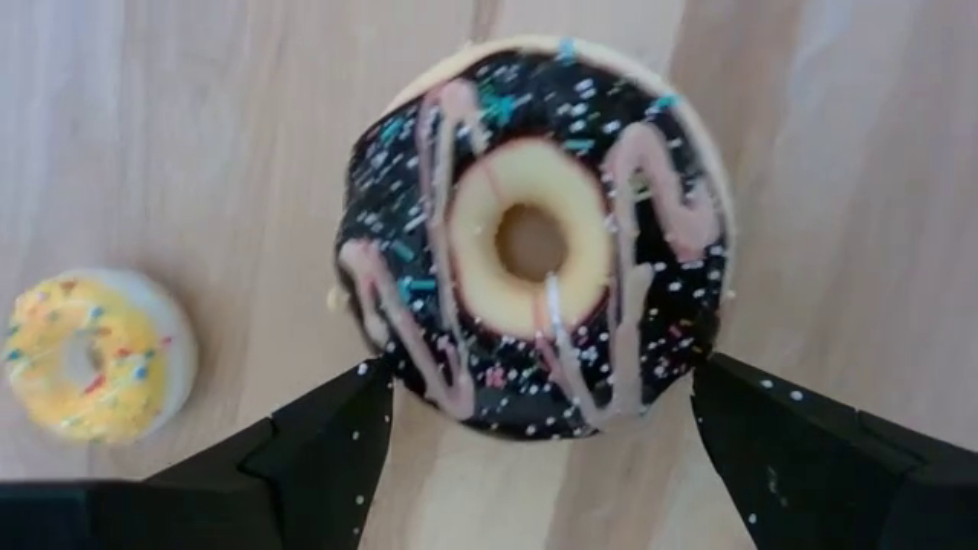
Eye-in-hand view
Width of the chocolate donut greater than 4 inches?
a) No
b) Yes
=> a
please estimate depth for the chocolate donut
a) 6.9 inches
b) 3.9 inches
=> b
